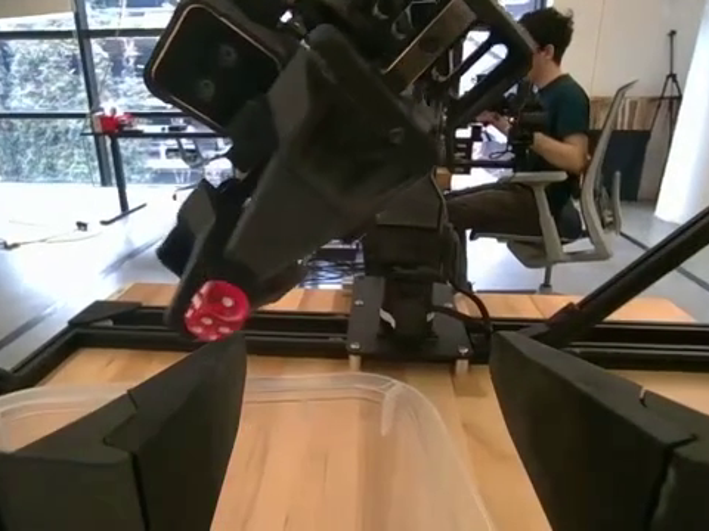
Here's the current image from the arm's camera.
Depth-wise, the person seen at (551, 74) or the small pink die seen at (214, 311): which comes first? The small pink die.
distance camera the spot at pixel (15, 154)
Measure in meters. About 4.182 m.
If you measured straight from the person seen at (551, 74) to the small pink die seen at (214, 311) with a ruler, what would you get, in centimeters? About 205.1 cm.
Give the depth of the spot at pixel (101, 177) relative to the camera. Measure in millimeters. About 4255 mm.
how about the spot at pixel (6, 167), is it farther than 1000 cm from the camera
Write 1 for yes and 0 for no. 0
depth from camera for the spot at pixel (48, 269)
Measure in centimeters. About 304.2 cm.
